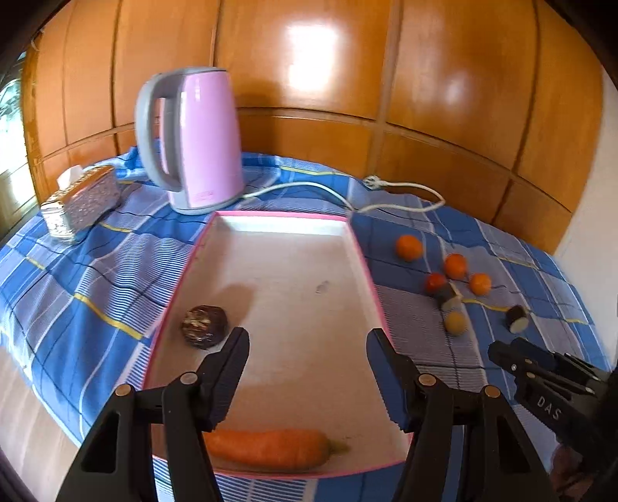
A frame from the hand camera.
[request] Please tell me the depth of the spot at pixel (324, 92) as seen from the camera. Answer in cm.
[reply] Approximately 39.8cm.
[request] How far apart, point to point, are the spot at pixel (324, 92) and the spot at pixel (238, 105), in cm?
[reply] Roughly 19.6cm.
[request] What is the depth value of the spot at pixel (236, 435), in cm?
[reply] That's 11.9cm.
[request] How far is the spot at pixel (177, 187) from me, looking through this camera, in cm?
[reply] 31.1cm, roughly.
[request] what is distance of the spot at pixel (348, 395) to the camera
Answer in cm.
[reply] Around 17.0cm.
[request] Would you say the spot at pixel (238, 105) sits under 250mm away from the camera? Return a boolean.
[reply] false
